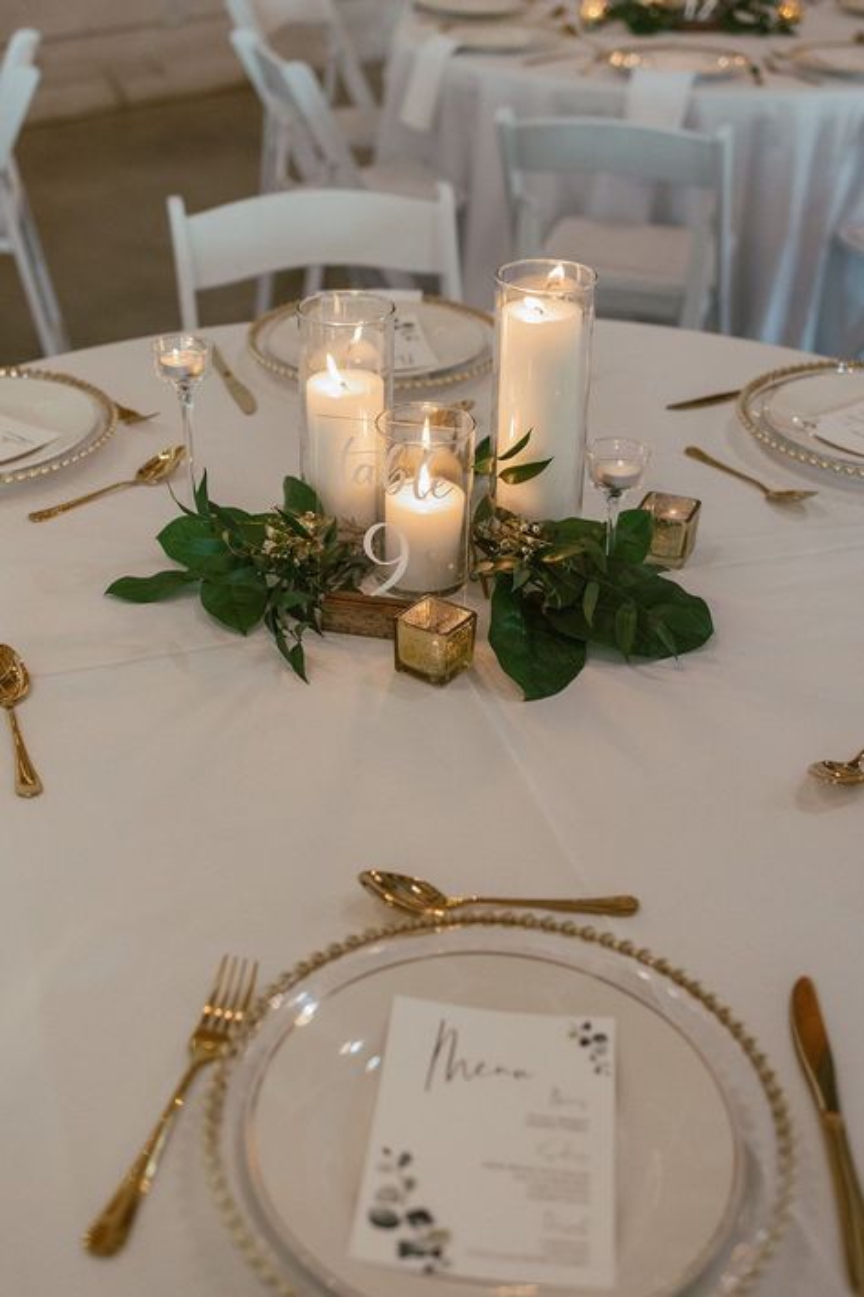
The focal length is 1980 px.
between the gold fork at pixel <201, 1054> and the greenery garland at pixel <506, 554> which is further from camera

greenery garland

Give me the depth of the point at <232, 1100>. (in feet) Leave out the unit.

3.9

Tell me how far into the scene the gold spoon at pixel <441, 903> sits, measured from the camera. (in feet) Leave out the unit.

4.3

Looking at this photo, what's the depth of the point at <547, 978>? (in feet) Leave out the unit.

4.1

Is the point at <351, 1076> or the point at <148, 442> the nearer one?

point at <351, 1076>

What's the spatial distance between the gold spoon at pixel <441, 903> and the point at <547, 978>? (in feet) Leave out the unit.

0.3

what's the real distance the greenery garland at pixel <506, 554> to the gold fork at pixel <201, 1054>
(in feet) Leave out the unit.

1.7

